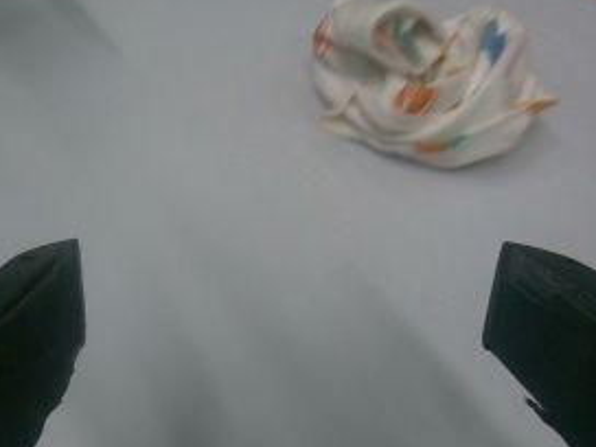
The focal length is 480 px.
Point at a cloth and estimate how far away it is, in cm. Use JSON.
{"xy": [428, 75], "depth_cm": 23.6}
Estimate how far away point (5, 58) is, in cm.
29.4
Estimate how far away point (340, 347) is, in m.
0.18
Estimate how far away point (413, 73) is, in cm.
23.2
